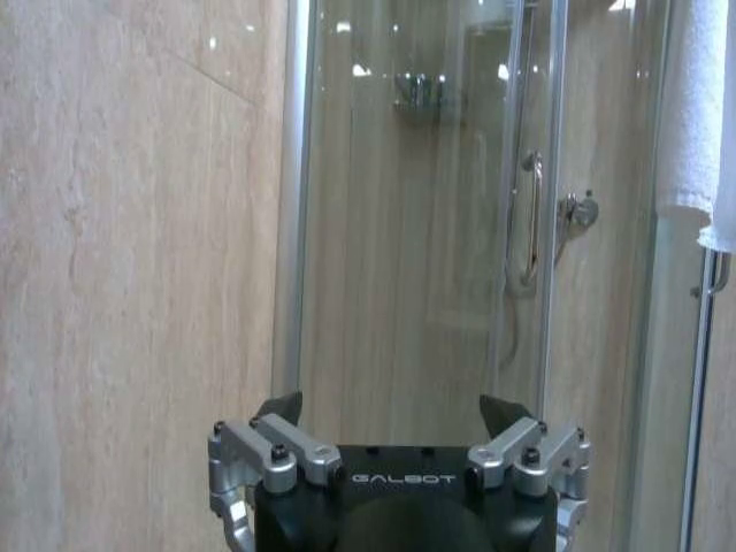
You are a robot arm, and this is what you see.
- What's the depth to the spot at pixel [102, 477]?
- 40.8 cm
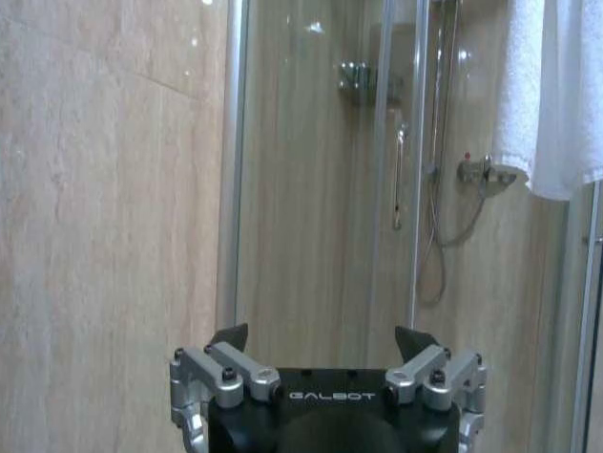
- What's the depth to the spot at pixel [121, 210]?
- 57.8 cm
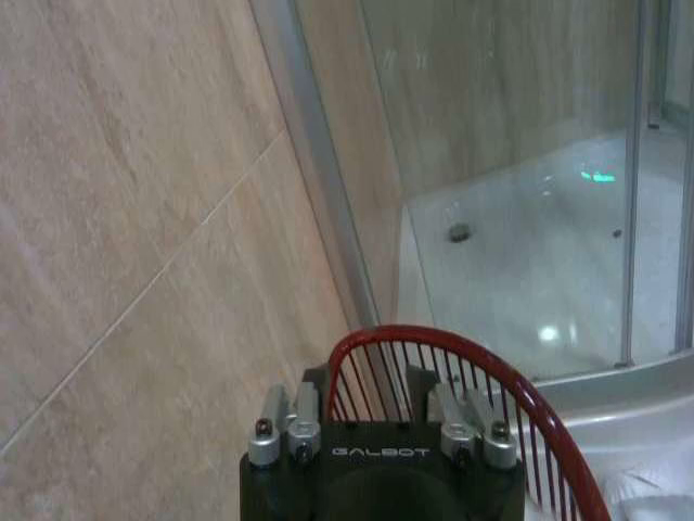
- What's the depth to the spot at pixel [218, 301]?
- 26.4 cm
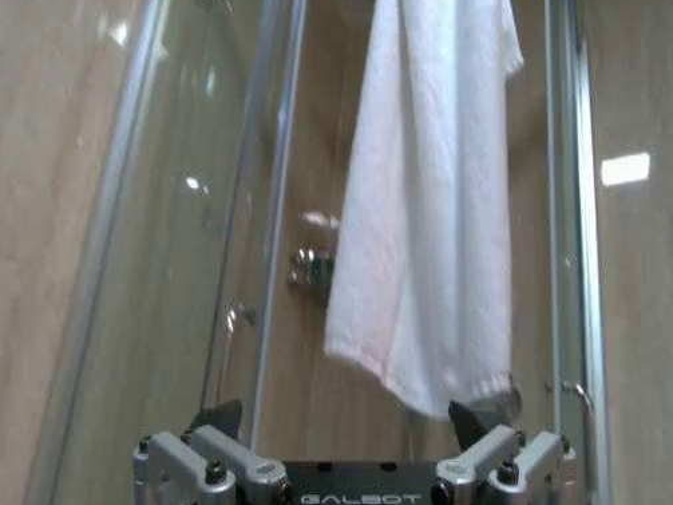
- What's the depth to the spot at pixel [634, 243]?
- 114.5 cm
